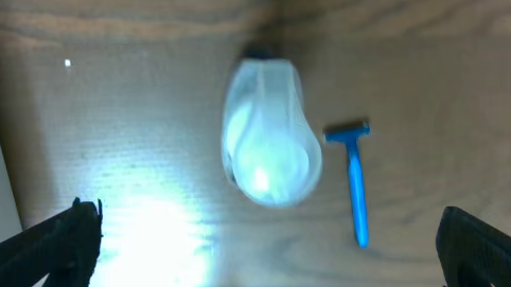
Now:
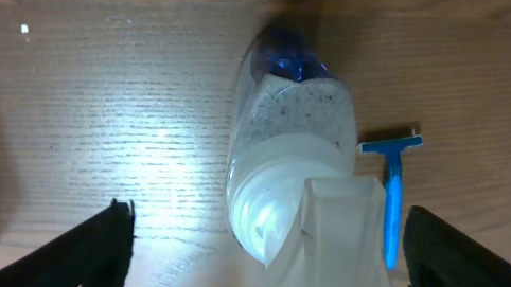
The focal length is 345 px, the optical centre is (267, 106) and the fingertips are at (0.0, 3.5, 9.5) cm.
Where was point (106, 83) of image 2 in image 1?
[126, 101]
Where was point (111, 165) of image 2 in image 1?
[129, 169]
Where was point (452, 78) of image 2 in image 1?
[386, 80]
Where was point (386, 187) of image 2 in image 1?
[348, 170]
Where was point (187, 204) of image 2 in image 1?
[191, 200]
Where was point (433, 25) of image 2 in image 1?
[364, 43]
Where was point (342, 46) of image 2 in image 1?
[301, 61]
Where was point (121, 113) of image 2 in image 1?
[137, 125]
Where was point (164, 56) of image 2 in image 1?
[170, 77]
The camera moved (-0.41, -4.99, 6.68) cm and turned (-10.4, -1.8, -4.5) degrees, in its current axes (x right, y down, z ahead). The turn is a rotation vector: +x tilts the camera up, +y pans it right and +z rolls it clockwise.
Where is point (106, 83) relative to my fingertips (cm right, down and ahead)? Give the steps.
In image 1: (126, 101)
Lens distortion: small
Without the rotation = (126, 101) rotated by (10.4, 1.8, 4.5) degrees = (139, 27)
Disparity in y = 27 - 83 = -56 px
Pixels from centre = 27 - 106 = -79 px
Depth = (focal length × move down - pixels from centre × move ahead) / disparity = (345 × (-4.99) - (-79) × 6.68) / (-56) = (-1721.55 - (-527.72)) / (-56) = -1193.83 / (-56) = 21.3 cm
Right of the camera = (x - centre x) × depth / focal length = (106 - 267) × 21.3 / 345 = -9.9 cm
Down from the camera = (y - centre y) × depth / focal length = (83 - 106) × 21.3 / 345 = -1.4 cm
From the fingertips = (right, down, depth) - fingertips = (-9.9, -1.4, 21.3) - (0.0, 3.5, 9.5) = (-9.9, -4.9, 11.8) cm
Between the fingers? no
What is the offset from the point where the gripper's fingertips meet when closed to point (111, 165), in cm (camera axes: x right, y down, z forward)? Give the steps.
In image 1: (129, 169)
Lens distortion: small
Without the rotation = (129, 169) rotated by (10.4, 1.8, 4.5) degrees = (141, 95)
Disparity in y = 95 - 165 = -70 px
Pixels from centre = 95 - 106 = -11 px
Depth = (focal length × move down - pixels from centre × move ahead) / disparity = (345 × (-4.99) - (-11) × 6.68) / (-70) = (-1721.55 - (-73.48)) / (-70) = -1648.07 / (-70) = 23.5 cm
Right of the camera = (x - centre x) × depth / focal length = (111 - 267) × 23.5 / 345 = -10.6 cm
Down from the camera = (y - centre y) × depth / focal length = (165 - 106) × 23.5 / 345 = 4.0 cm
From the fingertips = (right, down, depth) - fingertips = (-10.6, 4.0, 23.5) - (0.0, 3.5, 9.5) = (-10.6, 0.5, 14.0) cm
Between the fingers? no
